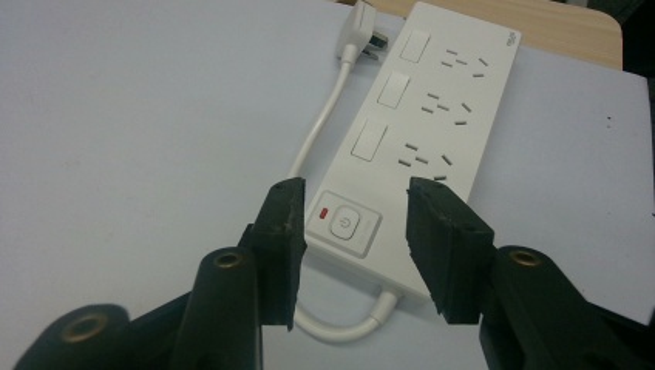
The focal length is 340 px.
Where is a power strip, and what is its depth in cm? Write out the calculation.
Position in the image: (417, 134)
Edges: (354, 121), (476, 169)
Size in the image = √((476 - 354)² + (169 - 121)²) = 131 px
True size ≈ 8.3 cm
Depth = focal length × true size / size in the image = 340 × 8.3 / 131 = 21.5 cm
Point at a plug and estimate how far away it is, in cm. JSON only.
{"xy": [357, 36], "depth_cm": 24.8}
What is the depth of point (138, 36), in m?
0.294
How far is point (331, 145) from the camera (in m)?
0.244
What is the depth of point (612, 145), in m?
0.242
